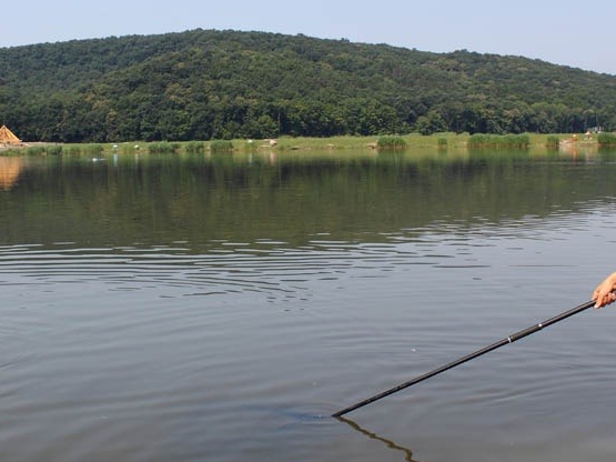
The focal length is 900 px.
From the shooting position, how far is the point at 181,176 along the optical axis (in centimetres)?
4540

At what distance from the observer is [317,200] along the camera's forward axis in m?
27.8

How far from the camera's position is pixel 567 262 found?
1483cm

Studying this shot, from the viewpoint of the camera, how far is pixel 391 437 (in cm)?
628

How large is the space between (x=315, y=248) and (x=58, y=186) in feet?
81.6

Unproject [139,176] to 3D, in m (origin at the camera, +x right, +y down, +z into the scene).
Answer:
(-8.88, -2.89, 46.89)

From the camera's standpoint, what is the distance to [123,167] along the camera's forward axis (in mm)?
61528

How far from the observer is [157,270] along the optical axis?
14.4 metres

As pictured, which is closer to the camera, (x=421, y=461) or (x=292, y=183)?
(x=421, y=461)

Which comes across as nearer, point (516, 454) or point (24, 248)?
point (516, 454)

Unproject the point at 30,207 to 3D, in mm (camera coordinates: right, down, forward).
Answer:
(-8577, -735, 27396)

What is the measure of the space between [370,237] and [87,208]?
11.6 metres

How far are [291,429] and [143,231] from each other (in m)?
14.2

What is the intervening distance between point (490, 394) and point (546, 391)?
49 cm

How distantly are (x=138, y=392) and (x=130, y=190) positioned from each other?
2819cm

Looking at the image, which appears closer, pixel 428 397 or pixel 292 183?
pixel 428 397

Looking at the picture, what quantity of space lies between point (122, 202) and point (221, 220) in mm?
7510

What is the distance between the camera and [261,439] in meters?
6.26

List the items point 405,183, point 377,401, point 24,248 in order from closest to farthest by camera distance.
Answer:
1. point 377,401
2. point 24,248
3. point 405,183

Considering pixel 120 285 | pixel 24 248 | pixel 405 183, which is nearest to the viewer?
pixel 120 285

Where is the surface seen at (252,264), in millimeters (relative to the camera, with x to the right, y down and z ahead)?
(-919, 556, 14779)

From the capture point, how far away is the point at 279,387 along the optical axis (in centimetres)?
762

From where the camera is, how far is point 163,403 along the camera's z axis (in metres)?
7.11
